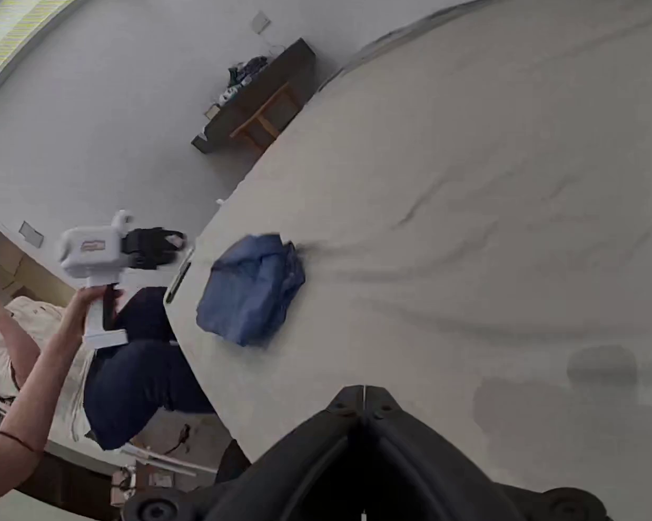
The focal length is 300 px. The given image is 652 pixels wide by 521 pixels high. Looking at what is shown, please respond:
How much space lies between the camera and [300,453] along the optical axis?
0.07 m

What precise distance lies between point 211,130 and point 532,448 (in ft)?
6.61

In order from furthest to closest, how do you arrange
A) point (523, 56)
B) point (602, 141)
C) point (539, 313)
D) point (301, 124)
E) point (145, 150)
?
point (145, 150) → point (301, 124) → point (523, 56) → point (602, 141) → point (539, 313)

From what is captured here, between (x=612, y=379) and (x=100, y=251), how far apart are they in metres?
0.60

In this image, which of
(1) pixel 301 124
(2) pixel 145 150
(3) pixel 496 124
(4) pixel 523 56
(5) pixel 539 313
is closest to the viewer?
(5) pixel 539 313

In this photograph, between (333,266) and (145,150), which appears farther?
(145,150)

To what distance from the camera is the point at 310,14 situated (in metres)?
1.26

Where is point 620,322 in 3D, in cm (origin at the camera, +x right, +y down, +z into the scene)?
(21.9, 4.6, 14.7)

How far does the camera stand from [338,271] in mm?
403

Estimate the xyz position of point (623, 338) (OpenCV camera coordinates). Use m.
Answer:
(0.216, 0.057, 0.140)

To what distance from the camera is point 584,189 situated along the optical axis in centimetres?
21.9

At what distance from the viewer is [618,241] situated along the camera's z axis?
17.3 centimetres

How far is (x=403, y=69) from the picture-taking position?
2.395 feet

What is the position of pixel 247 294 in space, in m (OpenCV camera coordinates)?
(-0.117, 0.050, 0.435)

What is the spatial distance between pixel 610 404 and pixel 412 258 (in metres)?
0.25

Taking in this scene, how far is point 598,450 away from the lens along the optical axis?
114 mm

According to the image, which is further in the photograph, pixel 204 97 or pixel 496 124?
pixel 204 97

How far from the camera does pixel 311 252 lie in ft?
1.56

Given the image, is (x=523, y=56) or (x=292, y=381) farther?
(x=523, y=56)

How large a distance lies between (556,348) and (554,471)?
0.10 m

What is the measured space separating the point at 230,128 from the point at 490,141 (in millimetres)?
1551

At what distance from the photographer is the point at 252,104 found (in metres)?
1.36

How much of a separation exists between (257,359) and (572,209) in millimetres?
433
